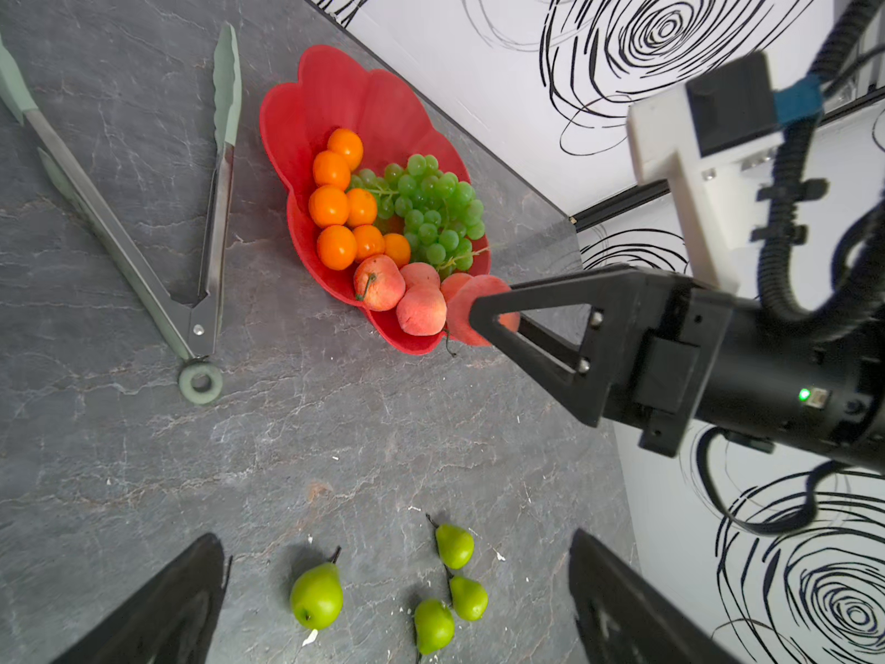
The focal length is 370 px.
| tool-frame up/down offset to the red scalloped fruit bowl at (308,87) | 12 centimeters up |
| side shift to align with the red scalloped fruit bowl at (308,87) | 7 centimeters left |
